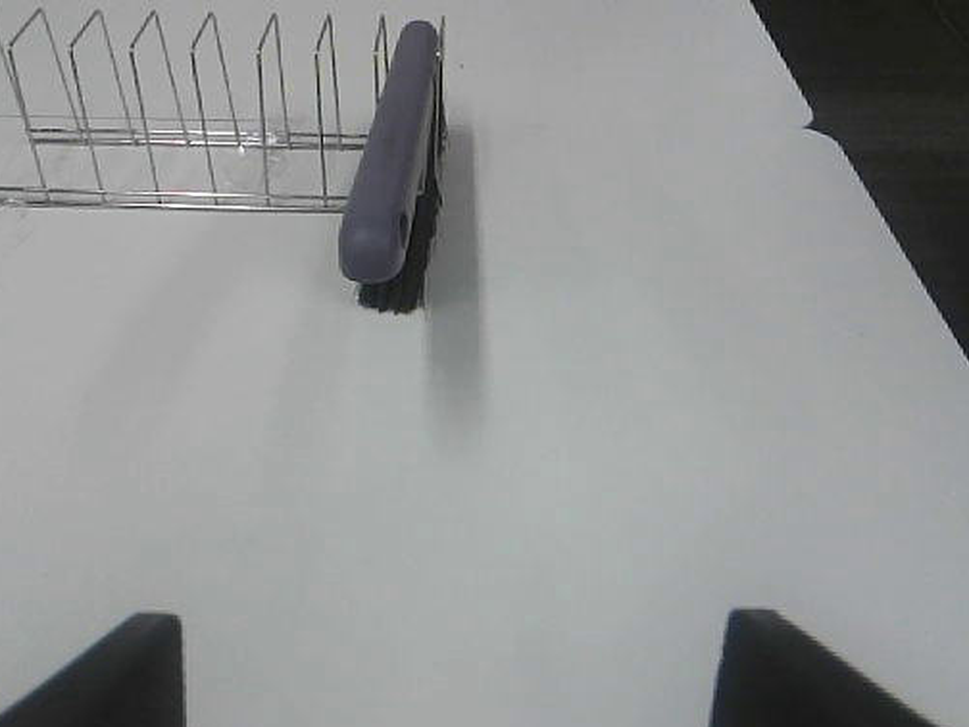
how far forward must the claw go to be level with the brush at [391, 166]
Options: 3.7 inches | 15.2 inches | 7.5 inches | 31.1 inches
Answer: 15.2 inches
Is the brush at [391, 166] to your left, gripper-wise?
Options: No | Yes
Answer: Yes
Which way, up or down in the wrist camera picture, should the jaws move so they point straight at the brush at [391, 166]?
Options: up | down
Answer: up
